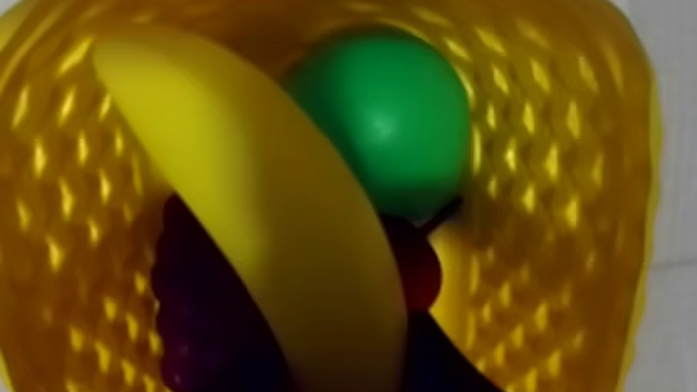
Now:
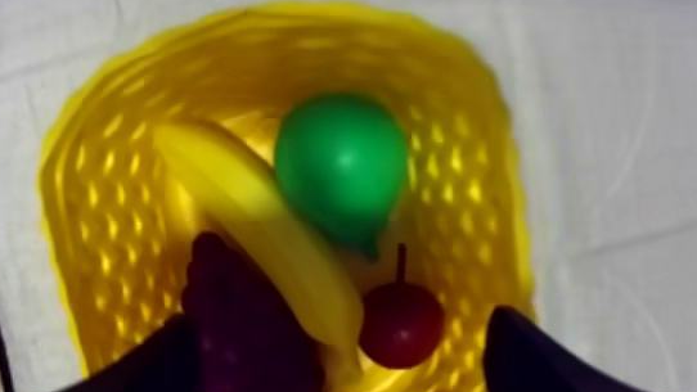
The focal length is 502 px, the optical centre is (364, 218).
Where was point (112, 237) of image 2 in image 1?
[66, 213]
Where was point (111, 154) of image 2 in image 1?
[70, 96]
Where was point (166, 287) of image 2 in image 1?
[139, 266]
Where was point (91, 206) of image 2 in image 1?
[37, 173]
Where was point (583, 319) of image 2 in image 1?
hidden
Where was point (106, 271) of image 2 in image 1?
[55, 267]
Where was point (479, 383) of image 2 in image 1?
out of view
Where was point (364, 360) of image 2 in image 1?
hidden
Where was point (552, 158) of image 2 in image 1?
hidden
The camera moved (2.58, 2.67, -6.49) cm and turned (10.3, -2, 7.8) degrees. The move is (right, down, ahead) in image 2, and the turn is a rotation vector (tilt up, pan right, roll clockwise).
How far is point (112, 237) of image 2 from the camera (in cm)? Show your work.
In image 1: (66, 213)
Lens distortion: too large to triangulate
Depth by eye ≈ 19.9 cm
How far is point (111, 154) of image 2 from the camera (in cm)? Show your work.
In image 1: (70, 96)
Lens distortion: too large to triangulate
Depth by eye ≈ 19.8 cm
